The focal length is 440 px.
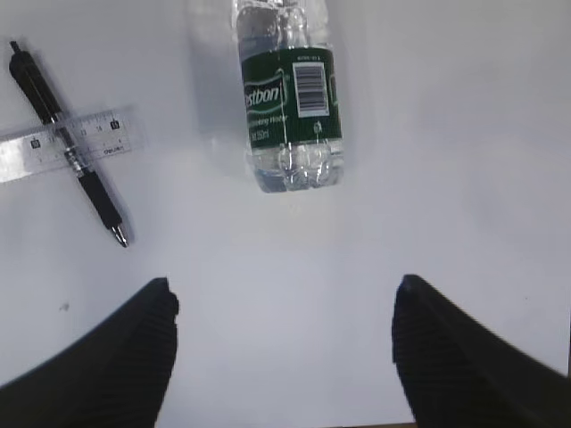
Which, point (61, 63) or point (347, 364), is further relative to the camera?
point (347, 364)

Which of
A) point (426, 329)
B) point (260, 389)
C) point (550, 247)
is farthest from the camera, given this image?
point (550, 247)

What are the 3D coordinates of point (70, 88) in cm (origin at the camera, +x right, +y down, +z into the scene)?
(-14.3, -7.1, 29.1)

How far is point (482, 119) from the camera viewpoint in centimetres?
33.8

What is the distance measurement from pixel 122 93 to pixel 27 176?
0.08 metres

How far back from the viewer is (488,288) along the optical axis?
34.8 cm

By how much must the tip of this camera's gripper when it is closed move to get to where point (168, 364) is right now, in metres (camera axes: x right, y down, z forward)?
(-0.028, 0.016, -0.012)

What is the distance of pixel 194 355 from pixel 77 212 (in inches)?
5.06

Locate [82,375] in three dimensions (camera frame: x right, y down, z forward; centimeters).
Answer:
(-3.4, 3.0, 7.3)

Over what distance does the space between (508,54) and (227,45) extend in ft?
0.70

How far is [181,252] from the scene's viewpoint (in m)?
0.31

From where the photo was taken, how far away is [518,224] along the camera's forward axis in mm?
349

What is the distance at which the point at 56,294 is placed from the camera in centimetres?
29.8

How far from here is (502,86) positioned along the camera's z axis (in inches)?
13.33

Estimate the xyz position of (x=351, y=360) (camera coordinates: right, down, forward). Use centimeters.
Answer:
(4.9, 12.5, 33.4)

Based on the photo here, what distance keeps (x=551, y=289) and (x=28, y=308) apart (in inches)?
15.40

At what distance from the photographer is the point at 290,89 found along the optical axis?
0.26 m

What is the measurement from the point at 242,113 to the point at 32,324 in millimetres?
201

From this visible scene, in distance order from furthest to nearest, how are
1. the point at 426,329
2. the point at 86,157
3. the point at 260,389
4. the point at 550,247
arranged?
the point at 550,247 > the point at 260,389 > the point at 86,157 > the point at 426,329

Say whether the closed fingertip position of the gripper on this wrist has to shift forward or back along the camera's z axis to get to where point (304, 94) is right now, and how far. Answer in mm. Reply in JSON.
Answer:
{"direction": "forward", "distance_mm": 136}

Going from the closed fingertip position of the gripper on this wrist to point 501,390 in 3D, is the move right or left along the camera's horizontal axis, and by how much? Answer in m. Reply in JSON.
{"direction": "right", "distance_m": 0.034}

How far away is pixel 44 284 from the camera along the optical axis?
296 millimetres

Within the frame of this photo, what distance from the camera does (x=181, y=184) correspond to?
0.31m

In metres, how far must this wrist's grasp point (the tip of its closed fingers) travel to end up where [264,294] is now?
0.20

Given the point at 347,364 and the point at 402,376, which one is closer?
the point at 402,376

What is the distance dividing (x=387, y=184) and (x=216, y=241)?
13.4 centimetres
